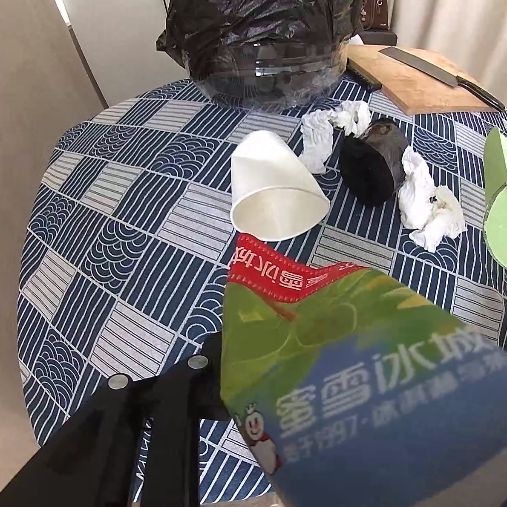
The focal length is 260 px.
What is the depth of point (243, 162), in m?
0.214
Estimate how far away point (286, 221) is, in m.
0.233
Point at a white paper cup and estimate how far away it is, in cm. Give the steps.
Position in the image: (279, 200)
Edge pixels: (233, 152), (300, 233)
Size in the image = √((300 - 233)² + (233 - 152)²) = 105 px
True size ≈ 9.5 cm
Depth = focal length × true size / size in the image = 260 × 9.5 / 105 = 23.5 cm
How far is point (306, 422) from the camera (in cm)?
5.1
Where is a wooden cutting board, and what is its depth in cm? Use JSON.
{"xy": [413, 90], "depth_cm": 33.2}
